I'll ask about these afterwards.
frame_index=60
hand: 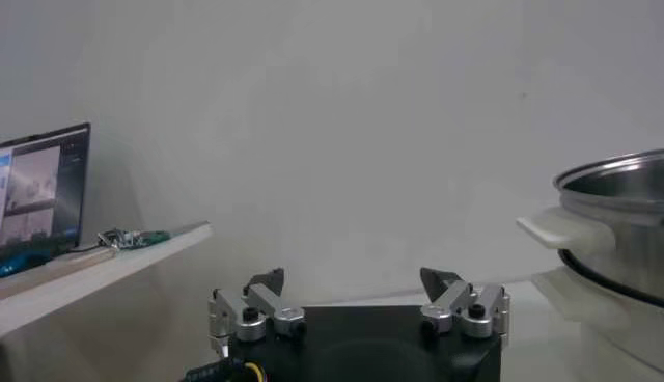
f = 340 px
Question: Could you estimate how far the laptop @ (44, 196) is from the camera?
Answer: 687mm.

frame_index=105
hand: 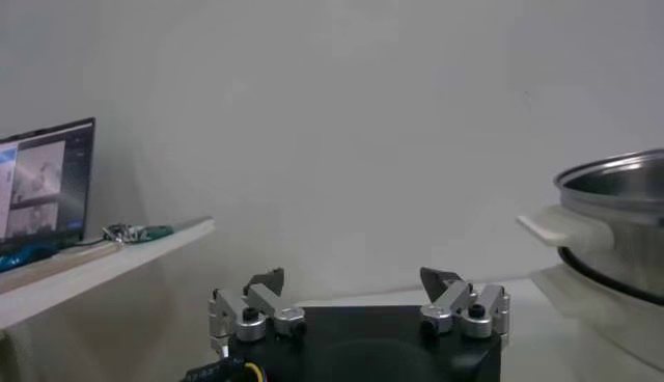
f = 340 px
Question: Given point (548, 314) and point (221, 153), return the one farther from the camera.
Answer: Point (221, 153).

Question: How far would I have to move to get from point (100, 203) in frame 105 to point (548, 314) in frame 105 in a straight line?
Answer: 929mm.

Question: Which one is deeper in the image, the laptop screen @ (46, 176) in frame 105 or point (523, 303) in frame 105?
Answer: The laptop screen @ (46, 176) in frame 105.

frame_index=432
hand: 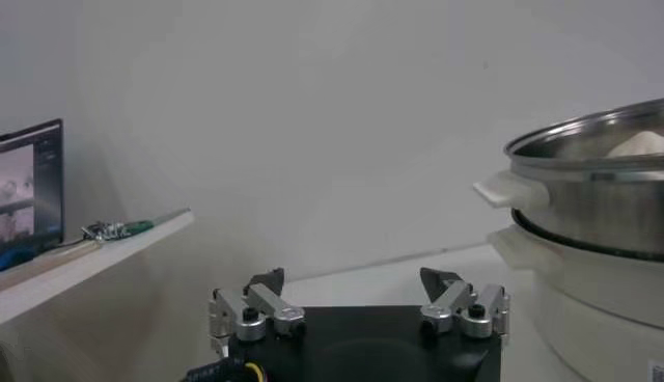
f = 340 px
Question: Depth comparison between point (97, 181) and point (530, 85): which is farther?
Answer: Point (97, 181).

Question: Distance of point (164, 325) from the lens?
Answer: 823mm.

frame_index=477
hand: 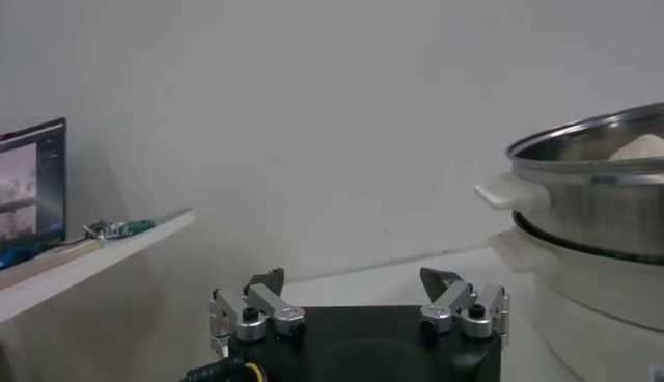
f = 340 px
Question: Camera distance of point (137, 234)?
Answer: 527mm.

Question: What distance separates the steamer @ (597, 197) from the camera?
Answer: 246mm.

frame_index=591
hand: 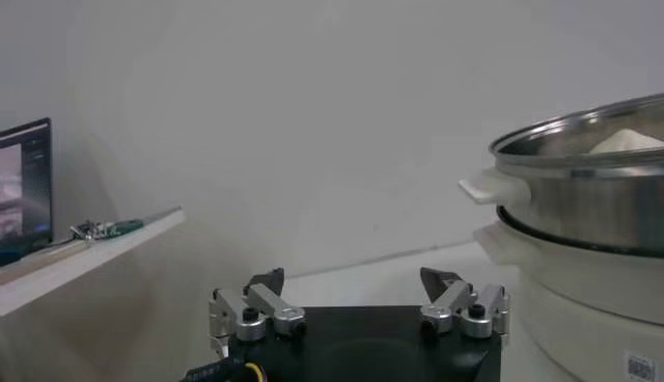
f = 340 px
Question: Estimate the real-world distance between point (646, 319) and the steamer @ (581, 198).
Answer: 100mm.

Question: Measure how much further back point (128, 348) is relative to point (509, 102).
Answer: 243mm.

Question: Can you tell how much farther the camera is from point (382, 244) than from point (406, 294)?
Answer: 146mm.

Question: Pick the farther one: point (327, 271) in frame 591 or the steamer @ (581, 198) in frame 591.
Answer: Point (327, 271) in frame 591.

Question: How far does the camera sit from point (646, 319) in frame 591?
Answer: 249mm.

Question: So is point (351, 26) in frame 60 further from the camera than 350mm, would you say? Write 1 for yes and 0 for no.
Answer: 1

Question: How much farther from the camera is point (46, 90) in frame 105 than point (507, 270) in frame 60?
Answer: 163mm.

